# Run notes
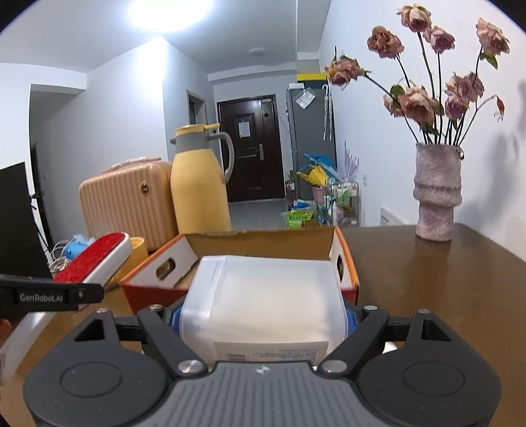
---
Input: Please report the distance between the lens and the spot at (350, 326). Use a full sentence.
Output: The z-distance from the camera to the spot at (350, 326) is 101 millimeters.
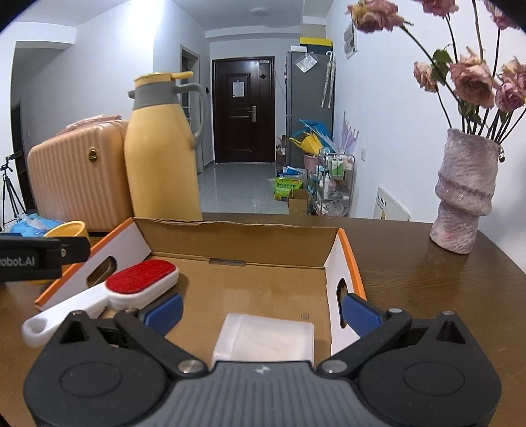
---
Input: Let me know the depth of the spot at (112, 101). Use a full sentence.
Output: Seen from the camera, the spot at (112, 101) lies at a depth of 2109 millimeters.
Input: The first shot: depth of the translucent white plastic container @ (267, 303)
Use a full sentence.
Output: The translucent white plastic container @ (267, 303) sits 109 millimeters from the camera.
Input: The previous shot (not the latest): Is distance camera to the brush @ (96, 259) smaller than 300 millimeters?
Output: yes
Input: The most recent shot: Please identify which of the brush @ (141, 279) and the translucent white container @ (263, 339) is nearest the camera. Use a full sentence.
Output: Looking at the brush @ (141, 279) and the translucent white container @ (263, 339), the camera sits closer to the translucent white container.
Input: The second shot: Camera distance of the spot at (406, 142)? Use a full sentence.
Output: The distance between the lens and the spot at (406, 142) is 967 millimeters.
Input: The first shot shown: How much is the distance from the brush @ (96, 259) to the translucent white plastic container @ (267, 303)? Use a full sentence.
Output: The distance of the brush @ (96, 259) from the translucent white plastic container @ (267, 303) is about 193 millimeters.
